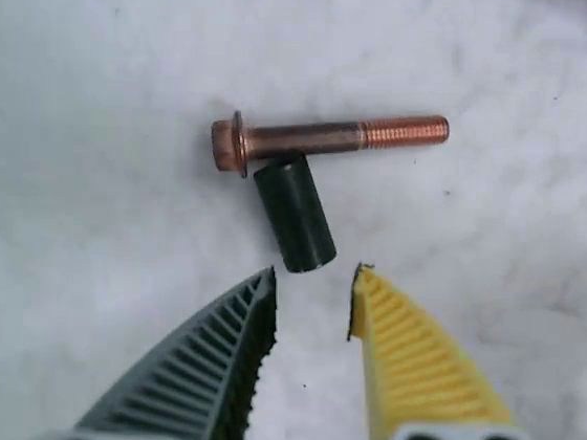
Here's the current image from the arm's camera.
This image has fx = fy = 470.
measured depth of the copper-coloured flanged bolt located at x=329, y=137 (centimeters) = 15
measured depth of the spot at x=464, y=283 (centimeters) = 17
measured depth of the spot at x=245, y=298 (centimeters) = 12
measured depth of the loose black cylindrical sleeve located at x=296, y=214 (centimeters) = 15
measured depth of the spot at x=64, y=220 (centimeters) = 16
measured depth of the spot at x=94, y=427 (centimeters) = 8
